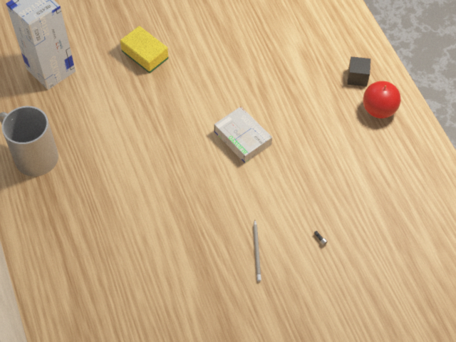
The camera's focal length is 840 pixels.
The surface at [359, 72] lies at roughly 1.69 metres from the camera.
From the viewpoint of this photo, the sponge @ [144, 49] is 1.72 metres away.
The straight-line distance between the sponge @ [144, 49] and the mug @ [28, 130] is 0.29 metres.
In this image, the depth of the mug @ [28, 130] is roughly 1.61 metres.
From where the picture was taken, the box @ [243, 134] is about 1.63 metres away.
Relative to the camera, the block @ [358, 71] sits at a depth of 1.69 metres.
Looking through the camera, the surface at [415, 179] is about 1.61 metres away.
